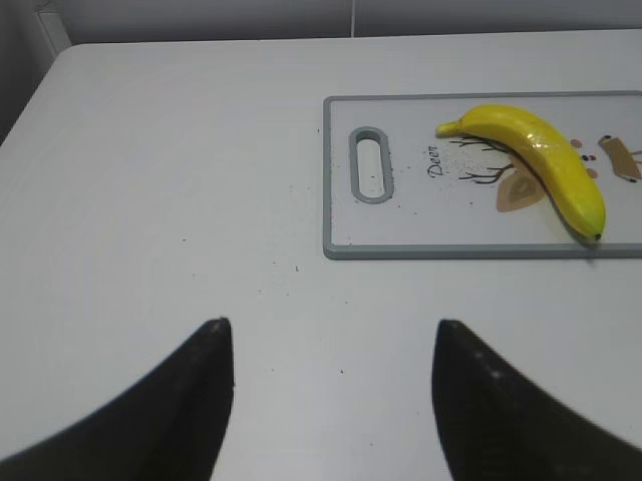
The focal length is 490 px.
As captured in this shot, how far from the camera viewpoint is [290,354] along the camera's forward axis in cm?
36.8

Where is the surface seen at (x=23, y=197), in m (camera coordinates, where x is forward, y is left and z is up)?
(0.480, 0.290, 0.027)

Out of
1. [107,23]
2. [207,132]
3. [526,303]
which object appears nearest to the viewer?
[526,303]

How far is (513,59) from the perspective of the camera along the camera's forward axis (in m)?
0.611

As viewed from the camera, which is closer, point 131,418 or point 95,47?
point 131,418

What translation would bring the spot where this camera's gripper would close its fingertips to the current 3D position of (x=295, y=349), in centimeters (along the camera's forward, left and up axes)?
(25.0, 2.4, -6.1)

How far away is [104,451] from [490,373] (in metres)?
0.071

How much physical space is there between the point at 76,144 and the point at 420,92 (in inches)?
15.14

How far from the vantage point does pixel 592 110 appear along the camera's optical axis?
1.760ft

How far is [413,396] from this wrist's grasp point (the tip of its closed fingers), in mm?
249

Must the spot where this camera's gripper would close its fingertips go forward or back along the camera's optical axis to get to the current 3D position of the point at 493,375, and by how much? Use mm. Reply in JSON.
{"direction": "back", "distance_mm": 22}

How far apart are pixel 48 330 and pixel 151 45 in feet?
1.370

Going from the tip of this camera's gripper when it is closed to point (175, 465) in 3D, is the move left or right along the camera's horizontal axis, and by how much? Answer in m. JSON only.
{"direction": "left", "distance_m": 0.030}

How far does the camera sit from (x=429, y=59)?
2.021 feet

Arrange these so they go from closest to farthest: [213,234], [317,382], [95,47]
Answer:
[317,382] → [213,234] → [95,47]

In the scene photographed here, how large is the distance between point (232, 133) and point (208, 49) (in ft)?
0.585

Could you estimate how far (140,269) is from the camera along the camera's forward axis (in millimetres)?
422

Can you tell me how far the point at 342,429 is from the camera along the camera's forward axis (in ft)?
1.091

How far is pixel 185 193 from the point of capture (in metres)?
0.478

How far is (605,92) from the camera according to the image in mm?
555

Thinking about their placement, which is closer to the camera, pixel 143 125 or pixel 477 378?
pixel 477 378

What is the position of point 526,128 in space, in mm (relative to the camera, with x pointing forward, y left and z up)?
(471, -192, 92)

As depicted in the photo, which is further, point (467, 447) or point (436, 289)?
point (436, 289)

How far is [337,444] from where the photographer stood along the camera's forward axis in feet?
1.070

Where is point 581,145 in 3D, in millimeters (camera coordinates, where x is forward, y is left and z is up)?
(500, -259, 80)

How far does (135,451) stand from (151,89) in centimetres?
57.8

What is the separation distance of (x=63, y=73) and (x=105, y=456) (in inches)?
26.00
